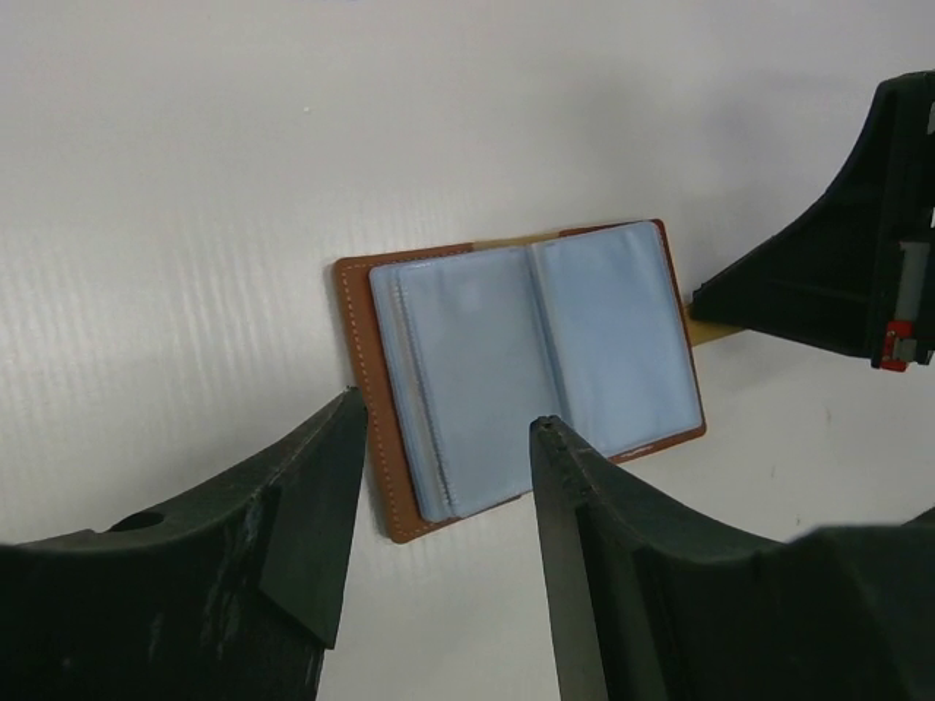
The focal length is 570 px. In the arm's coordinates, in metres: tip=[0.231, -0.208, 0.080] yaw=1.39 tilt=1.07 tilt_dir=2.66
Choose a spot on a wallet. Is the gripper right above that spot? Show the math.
Wallet: at (475, 343)
Going straight down, the gripper lands at: (372, 428)
Offset right in the image ≈ 0.039 m
Offset up in the image ≈ 0.032 m
Image right, in the arm's axes = (cos(yaw), sin(yaw)) = (cos(1.39), sin(1.39)) = (0.180, 0.984)
Image up, in the arm's axes = (-sin(yaw), cos(yaw)) = (-0.984, 0.180)
Move = offset right · image right + offset up · image up = 0.039 · (0.180, 0.984) + 0.032 · (-0.984, 0.180) = (-0.024, 0.044) m
Goal = tip + move = (0.231, -0.208) + (-0.024, 0.044) = (0.207, -0.164) m
Distance to move = √((-0.024)² + 0.044²) = 0.050 m
Lined up (within 0.02 m)? 0.050 ≥ 0.02, so no
